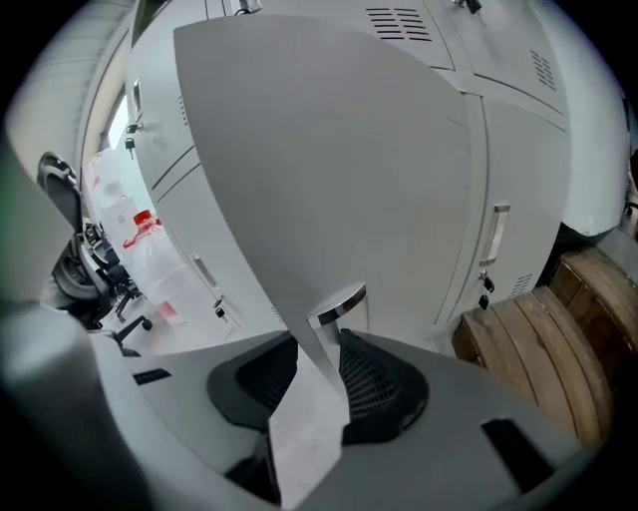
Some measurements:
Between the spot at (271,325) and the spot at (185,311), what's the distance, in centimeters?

30cm

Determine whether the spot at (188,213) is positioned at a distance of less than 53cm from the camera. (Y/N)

Y

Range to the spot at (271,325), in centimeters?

38cm

